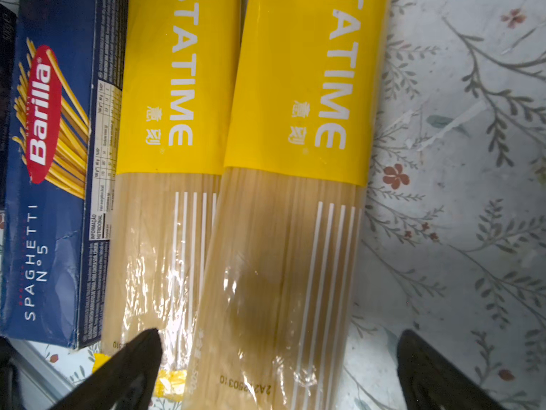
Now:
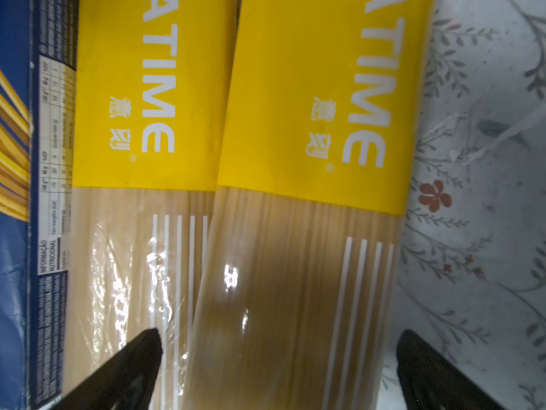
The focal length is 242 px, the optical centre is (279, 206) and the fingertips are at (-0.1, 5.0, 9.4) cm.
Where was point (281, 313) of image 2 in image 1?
[270, 263]
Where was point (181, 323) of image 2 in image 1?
[194, 277]
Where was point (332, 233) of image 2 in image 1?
[308, 200]
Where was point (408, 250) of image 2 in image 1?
[376, 220]
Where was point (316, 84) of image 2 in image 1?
[295, 91]
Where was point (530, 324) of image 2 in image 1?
[477, 278]
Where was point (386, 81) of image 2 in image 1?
[346, 87]
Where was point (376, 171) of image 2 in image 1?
[340, 152]
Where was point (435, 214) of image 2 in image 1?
[396, 191]
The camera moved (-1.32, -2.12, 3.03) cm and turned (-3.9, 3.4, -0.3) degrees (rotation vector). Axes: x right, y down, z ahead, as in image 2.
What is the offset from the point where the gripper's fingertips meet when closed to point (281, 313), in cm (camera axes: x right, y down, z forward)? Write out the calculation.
Match in image 1: (270, 263)
Lens distortion: small
Corrected for the turn = (270, 263) rotated by (3.9, -3.4, 0.3) degrees = (256, 246)
Disparity in y = 246 - 313 = -67 px
Pixels from centre = 246 - 206 = 40 px
Depth = (focal length · move down - pixels from centre · move ahead) / disparity = (242 · (-2.12) - 40 · 3.03) / (-67) = (-513.04 - 121.2) / (-67) = -634.24 / (-67) = 9.5 cm
Right of the camera ≈ 0.1 cm
Down from the camera ≈ 4.0 cm
Offset = (right, down, depth) - fingertips = (0.1, 4.0, 9.5) - (-0.1, 5.0, 9.4) = (0.2, -1.0, 0.1) cm
Is that point where the fingertips would close? maybe
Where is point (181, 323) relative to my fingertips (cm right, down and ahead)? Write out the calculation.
Match in image 1: (194, 277)
Lens distortion: small
Corrected for the turn = (194, 277) rotated by (3.9, -3.4, 0.3) degrees = (179, 260)
Disparity in y = 260 - 323 = -63 px
Pixels from centre = 260 - 206 = 54 px
Depth = (focal length · move down - pixels from centre · move ahead) / disparity = (242 · (-2.12) - 54 · 3.03) / (-63) = (-513.04 - 163.62) / (-63) = -676.66 / (-63) = 10.7 cm
Right of the camera ≈ -4.3 cm
Down from the camera ≈ 4.9 cm
Offset = (right, down, depth) - fingertips = (-4.3, 4.9, 10.7) - (-0.1, 5.0, 9.4) = (-4.2, -0.1, 1.3) cm
Is that point where the fingertips would close? maybe
